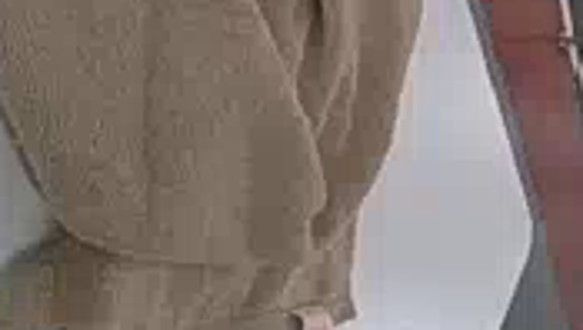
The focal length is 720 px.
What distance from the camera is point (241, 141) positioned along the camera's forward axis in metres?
0.339

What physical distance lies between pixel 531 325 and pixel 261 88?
10.824 ft

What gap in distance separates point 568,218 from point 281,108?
12.090 ft

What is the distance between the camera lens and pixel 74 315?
12.66 inches

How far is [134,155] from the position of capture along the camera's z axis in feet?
1.046

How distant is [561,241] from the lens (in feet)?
11.975

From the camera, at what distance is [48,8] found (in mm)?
300

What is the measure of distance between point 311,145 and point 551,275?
137.52 inches

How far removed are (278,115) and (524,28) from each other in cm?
289.4

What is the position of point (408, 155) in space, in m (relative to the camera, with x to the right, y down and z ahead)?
(0.096, -0.008, 0.583)

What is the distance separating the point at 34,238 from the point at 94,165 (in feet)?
0.141

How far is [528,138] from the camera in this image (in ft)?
10.285

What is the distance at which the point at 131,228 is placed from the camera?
1.050 ft

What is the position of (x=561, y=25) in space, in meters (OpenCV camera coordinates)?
(1.343, -0.697, 3.421)

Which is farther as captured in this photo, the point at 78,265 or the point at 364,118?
the point at 364,118

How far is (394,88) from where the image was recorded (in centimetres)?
43.1

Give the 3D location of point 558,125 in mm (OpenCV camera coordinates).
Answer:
(1346, -201, 3489)

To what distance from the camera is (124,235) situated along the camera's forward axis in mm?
319

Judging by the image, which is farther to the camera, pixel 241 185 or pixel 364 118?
pixel 364 118

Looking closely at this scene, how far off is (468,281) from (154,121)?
0.455 m
